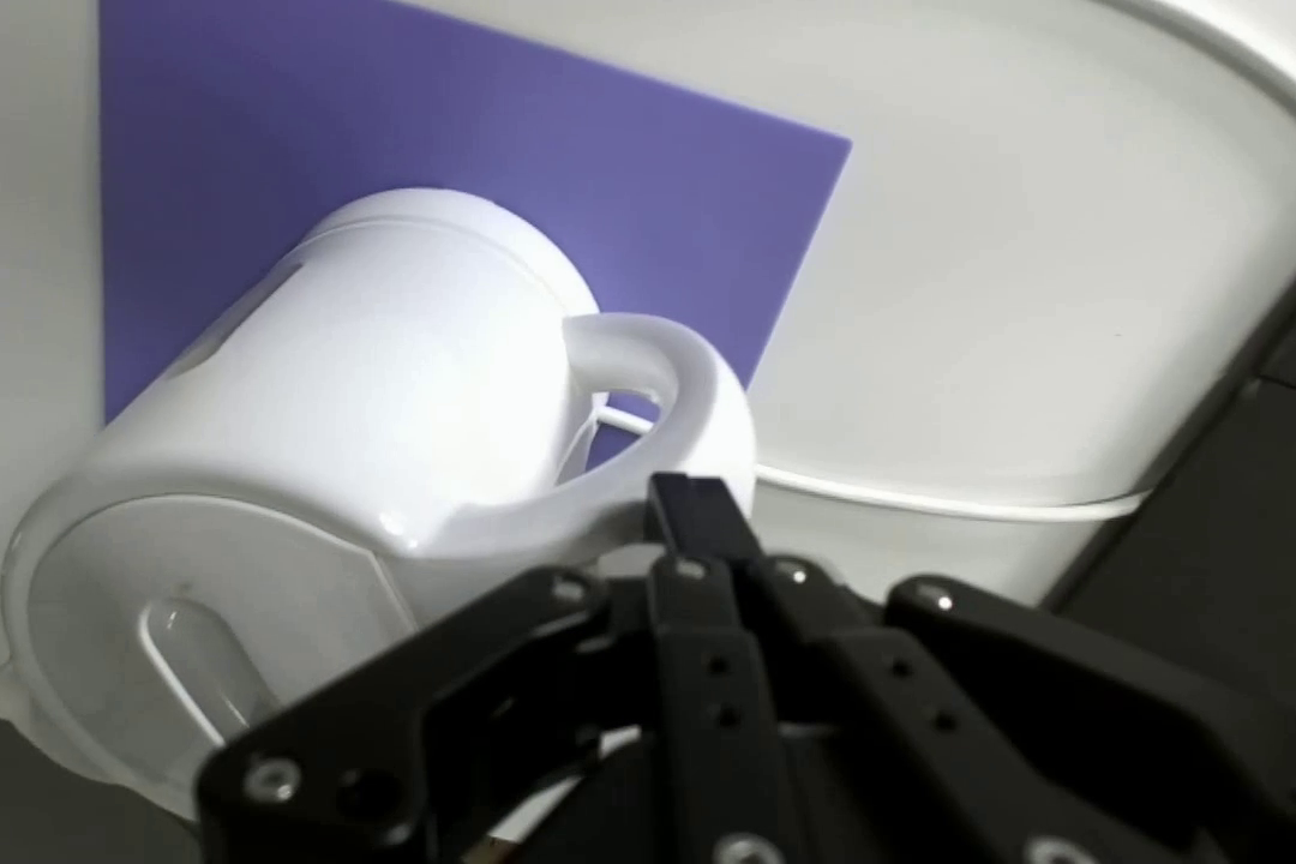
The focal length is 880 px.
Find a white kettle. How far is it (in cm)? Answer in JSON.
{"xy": [333, 478], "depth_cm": 17.4}
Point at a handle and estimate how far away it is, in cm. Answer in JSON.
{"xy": [637, 355], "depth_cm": 24.9}
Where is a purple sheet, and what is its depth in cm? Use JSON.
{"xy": [291, 106], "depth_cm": 31.1}
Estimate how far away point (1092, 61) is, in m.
0.266
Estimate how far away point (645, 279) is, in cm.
32.0
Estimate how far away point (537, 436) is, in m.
0.231
